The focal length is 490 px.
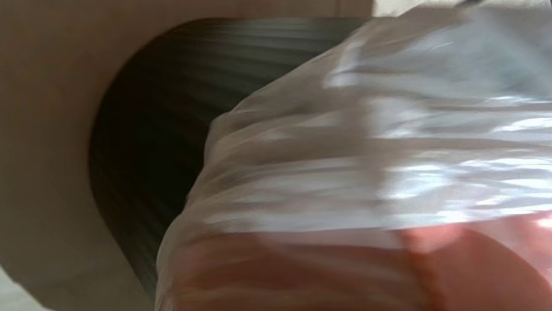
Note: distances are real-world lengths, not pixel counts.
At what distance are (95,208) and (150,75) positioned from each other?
0.113 m

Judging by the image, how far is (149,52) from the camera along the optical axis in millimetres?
312

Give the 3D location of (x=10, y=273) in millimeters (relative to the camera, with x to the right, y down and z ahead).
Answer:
(-179, 80, 314)

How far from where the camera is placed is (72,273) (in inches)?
13.37

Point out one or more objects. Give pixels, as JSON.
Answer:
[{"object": "small round black plastic bin", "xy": [169, 102]}]

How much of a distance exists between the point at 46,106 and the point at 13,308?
142mm

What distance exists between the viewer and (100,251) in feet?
1.139

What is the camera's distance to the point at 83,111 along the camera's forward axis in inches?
12.34

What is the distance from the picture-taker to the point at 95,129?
31.9 centimetres

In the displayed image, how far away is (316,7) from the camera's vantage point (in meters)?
0.391

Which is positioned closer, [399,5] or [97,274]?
[97,274]

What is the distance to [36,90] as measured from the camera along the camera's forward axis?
0.964ft

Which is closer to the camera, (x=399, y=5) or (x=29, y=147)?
(x=29, y=147)

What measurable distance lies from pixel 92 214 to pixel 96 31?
12.9 centimetres

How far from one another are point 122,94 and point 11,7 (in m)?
0.084

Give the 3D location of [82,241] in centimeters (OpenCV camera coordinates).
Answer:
(-13.9, 6.2, 33.8)

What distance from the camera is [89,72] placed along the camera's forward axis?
0.309 metres
